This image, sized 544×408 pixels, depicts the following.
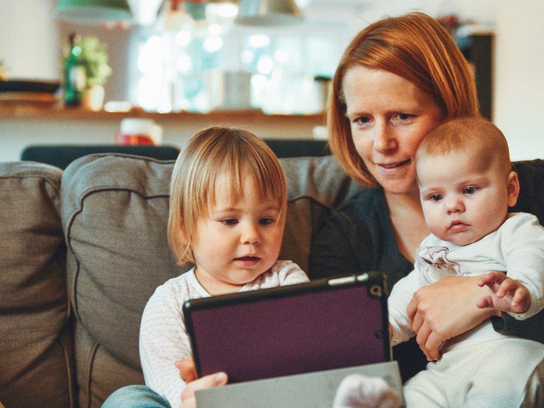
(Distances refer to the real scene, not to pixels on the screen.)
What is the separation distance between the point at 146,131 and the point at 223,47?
4598mm

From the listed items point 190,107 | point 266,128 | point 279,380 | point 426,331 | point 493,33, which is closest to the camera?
point 279,380

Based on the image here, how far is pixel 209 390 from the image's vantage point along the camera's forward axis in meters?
0.82

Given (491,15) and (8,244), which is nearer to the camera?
(8,244)

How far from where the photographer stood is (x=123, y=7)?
4.01 metres

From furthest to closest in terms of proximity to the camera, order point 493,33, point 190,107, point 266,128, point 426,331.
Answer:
point 190,107, point 493,33, point 266,128, point 426,331

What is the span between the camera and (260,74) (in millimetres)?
7781

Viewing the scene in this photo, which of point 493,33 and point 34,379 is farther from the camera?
point 493,33

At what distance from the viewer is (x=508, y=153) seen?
116 centimetres

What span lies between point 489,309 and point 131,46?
685cm

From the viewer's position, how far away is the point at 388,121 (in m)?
1.32

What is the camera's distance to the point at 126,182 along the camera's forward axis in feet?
4.61

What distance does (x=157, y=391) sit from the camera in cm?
109

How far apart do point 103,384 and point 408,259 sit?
0.68 metres

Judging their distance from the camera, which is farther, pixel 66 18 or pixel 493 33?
pixel 493 33

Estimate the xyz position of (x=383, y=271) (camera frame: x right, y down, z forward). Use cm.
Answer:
(23, 14, 136)

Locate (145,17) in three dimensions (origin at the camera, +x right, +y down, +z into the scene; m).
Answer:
(-1.17, -1.72, 6.07)

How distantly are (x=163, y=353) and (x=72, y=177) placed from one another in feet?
1.69

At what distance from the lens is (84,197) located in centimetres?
137

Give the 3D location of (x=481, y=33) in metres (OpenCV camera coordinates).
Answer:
(1.67, -1.36, 5.30)

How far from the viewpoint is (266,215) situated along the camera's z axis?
47.6 inches

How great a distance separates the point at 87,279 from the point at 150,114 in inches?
96.9

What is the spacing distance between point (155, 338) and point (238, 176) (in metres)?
0.32
